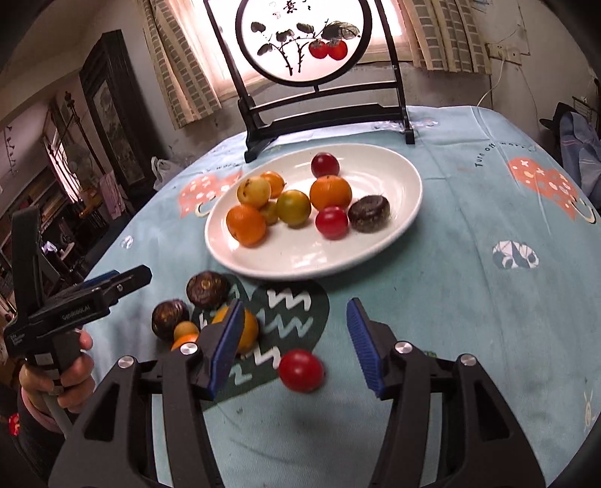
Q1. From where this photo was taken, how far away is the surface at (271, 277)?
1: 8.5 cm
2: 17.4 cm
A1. 2

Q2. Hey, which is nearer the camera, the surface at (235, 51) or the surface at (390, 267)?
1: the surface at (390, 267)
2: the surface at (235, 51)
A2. 1

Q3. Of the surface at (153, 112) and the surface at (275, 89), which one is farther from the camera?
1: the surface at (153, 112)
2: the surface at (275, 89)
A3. 1

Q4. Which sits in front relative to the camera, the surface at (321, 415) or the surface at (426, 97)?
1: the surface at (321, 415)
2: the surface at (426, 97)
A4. 1

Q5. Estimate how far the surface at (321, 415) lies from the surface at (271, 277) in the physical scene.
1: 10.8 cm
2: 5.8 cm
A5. 1

